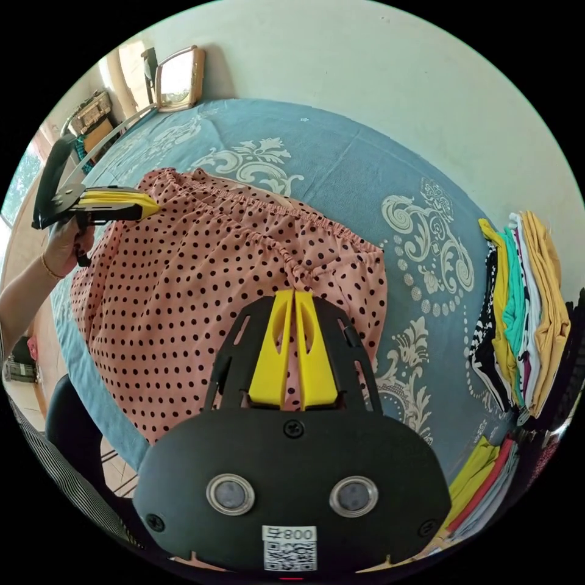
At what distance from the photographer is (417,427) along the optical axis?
0.606 ft

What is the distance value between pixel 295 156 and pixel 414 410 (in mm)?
533

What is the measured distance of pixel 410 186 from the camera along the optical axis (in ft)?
0.995

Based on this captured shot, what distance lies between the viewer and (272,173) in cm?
28.6

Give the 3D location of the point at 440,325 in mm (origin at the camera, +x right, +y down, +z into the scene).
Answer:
(254, 48, 229)

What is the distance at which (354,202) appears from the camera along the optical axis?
10.92 inches

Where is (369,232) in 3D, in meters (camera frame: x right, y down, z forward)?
(0.128, -0.111, 0.263)

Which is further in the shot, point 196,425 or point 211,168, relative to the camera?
point 211,168

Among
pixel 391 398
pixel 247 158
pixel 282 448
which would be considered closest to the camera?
pixel 282 448

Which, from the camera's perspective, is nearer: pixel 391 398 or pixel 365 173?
pixel 391 398

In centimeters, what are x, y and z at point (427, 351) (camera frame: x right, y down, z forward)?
(21.3, 8.6, 21.7)

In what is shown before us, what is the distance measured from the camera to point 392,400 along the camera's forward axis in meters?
0.197

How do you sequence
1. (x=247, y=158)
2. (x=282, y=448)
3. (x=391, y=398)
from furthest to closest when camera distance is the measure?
(x=247, y=158) → (x=391, y=398) → (x=282, y=448)

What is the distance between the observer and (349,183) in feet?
0.946

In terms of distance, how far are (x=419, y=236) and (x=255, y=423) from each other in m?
0.378

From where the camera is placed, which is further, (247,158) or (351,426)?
(247,158)

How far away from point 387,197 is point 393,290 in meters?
0.206

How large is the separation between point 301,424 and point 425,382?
27.6 cm

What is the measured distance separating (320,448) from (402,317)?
0.807 ft

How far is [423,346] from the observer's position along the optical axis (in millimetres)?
219

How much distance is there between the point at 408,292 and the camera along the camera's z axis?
23.9 centimetres

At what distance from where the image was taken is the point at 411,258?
255mm
